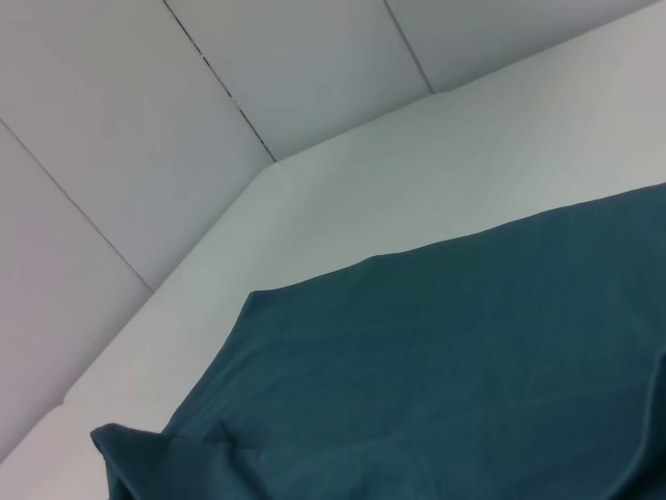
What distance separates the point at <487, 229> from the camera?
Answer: Approx. 0.573 metres.
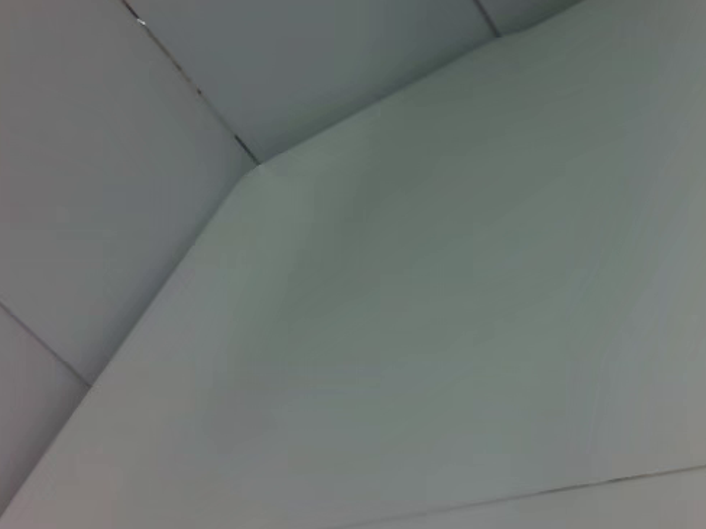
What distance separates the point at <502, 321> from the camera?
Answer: Approx. 0.506 metres.
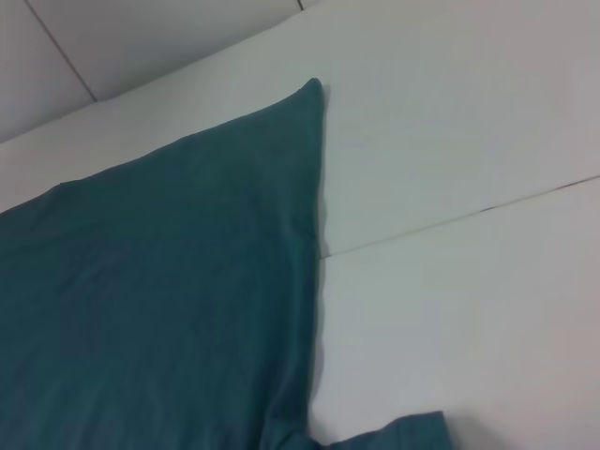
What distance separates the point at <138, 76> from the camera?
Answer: Approx. 0.951 metres.
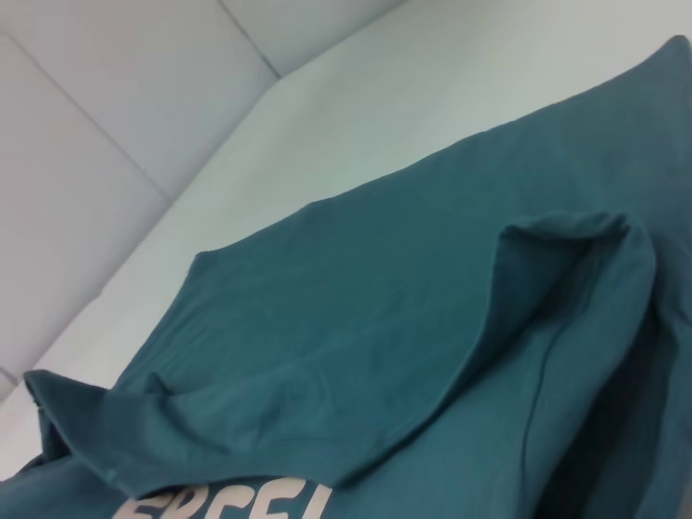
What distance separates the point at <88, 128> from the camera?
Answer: Approx. 1.036 metres.
